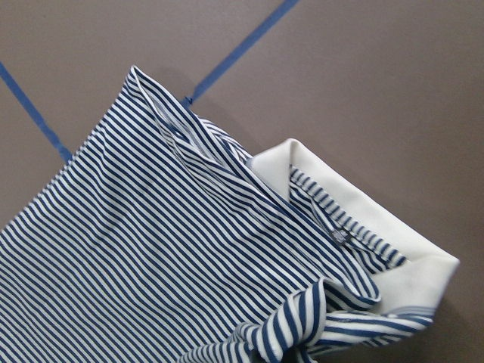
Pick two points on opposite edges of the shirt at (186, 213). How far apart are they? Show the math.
Physical size ≈ 33.8 cm
Edge pixels: (19, 213), (392, 215)
Size in the image = √((392 - 19)² + (215 - 213)²) = 373 px
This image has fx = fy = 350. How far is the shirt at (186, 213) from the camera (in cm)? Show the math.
Depth = focal length · physical size / size in the image = 350 · 33.8 / 373 = 31.7 cm
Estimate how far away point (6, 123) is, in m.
0.366
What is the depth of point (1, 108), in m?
0.370
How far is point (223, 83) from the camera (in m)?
0.321
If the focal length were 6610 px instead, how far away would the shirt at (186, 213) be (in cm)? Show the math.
Depth = focal length · physical size / size in the image = 6610 · 33.8 / 373 = 599.0 cm
